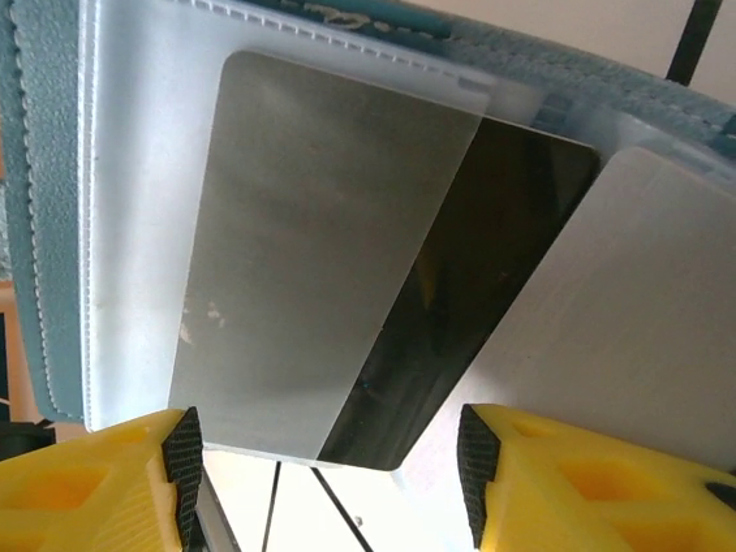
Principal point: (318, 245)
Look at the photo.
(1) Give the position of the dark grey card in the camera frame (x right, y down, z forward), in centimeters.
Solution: 0.2, -1.2, 8.0
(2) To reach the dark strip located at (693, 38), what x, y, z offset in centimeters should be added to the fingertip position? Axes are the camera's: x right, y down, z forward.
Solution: 5.7, -6.7, -1.2
